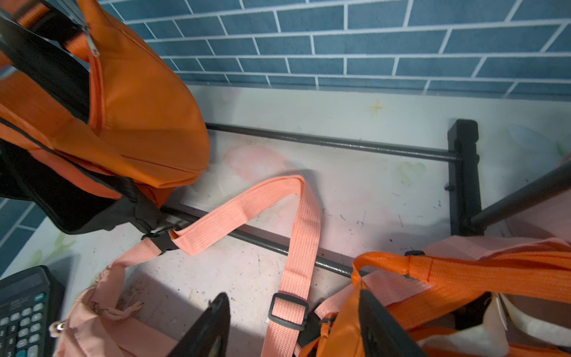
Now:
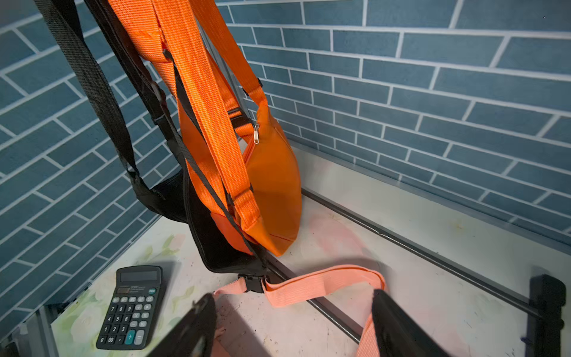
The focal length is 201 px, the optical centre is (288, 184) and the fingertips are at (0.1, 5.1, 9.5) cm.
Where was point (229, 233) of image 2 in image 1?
[65, 171]
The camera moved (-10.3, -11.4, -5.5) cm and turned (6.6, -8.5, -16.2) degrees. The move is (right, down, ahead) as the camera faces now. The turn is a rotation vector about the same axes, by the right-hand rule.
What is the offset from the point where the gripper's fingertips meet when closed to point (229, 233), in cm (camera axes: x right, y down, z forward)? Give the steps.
Match in image 1: (65, 171)
Lens distortion: small
Without the rotation = (65, 171) rotated by (-6.6, 8.5, 16.2) degrees = (132, 145)
Parallax in x = 132 − 229 = -97 px
Pixels from centre = 132 − 288 = -156 px
Depth = (focal length × move right − pixels from centre × move ahead) ÷ parallax = (201 × (-10.3) − (-156) × (-5.5)) ÷ (-97) = (-2070.3 − 858) ÷ (-97) = -2928.3 ÷ (-97) = 30.2 cm
Right of the camera ≈ -8.9 cm
Down from the camera ≈ 6.9 cm
Offset = (right, down, depth) − fingertips = (-8.9, 6.9, 30.2) − (0.1, 5.1, 9.5) = (-9.0, 1.8, 20.7) cm
Would closing now pinch that exact spot? no
